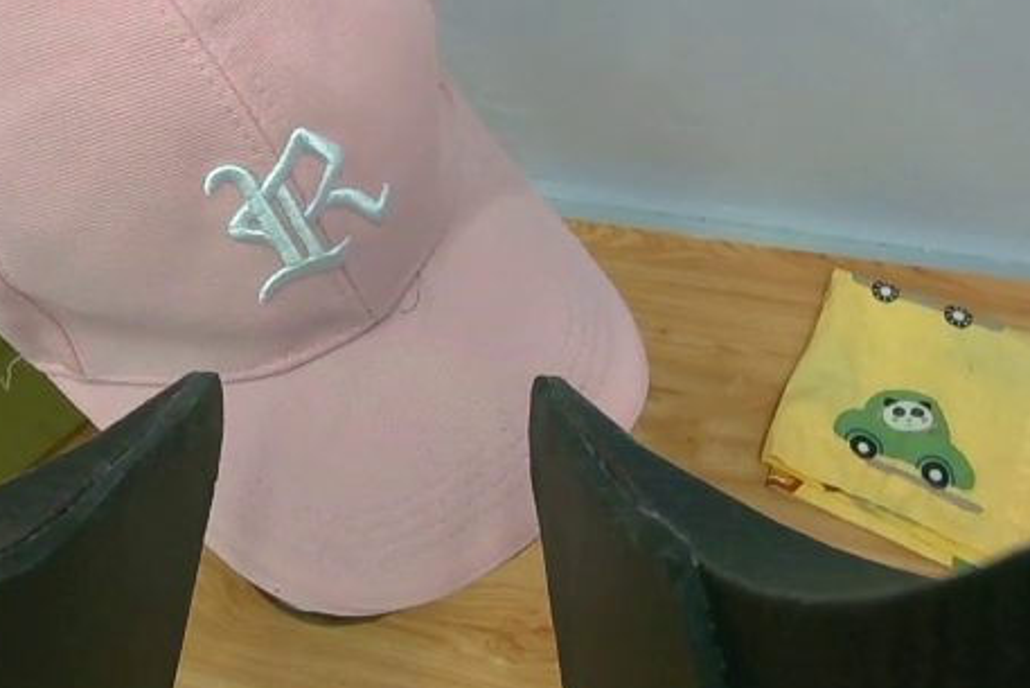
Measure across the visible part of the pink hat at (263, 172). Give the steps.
Actual size ≈ 16.2 cm
Endpoints: (55, 382), (431, 5)
Size in the image = sqrt((431 - 55)^2 + (382 - 5)^2) = 532 px
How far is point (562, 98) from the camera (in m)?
0.669
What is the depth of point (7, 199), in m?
0.212
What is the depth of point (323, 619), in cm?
56.2
